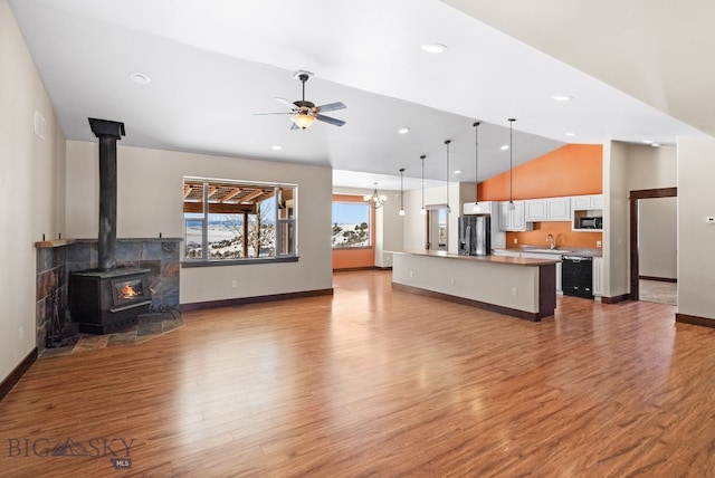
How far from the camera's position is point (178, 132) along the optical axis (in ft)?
17.8

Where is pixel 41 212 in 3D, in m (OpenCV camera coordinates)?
(-3.44, -0.29, 4.07)

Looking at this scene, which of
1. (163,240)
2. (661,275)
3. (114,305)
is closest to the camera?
(114,305)

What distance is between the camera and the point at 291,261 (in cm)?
729

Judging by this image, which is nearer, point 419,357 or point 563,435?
point 563,435

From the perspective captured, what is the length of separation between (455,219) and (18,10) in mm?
8824

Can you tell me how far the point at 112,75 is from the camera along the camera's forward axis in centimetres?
396

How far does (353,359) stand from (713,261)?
5182 millimetres

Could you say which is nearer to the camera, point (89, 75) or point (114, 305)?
point (89, 75)

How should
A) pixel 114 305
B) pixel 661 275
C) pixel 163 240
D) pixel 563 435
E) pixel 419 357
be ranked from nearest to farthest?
pixel 563 435 → pixel 419 357 → pixel 114 305 → pixel 163 240 → pixel 661 275

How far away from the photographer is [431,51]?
2928mm

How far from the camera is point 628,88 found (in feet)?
11.6

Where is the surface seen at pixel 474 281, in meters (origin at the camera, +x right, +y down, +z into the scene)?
(2.05, 0.75, 6.54)

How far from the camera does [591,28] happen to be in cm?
253

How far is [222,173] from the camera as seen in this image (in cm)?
656

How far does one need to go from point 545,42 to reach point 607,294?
5705 mm

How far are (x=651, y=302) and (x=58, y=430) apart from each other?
8.61 meters

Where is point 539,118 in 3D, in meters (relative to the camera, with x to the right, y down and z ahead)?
(2.36, -1.56, 4.84)

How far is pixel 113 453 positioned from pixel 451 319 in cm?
441

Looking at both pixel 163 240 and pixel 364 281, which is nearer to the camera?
pixel 163 240

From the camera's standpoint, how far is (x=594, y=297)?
23.0 ft

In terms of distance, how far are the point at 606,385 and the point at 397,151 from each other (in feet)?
16.8

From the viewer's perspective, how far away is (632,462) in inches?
84.7
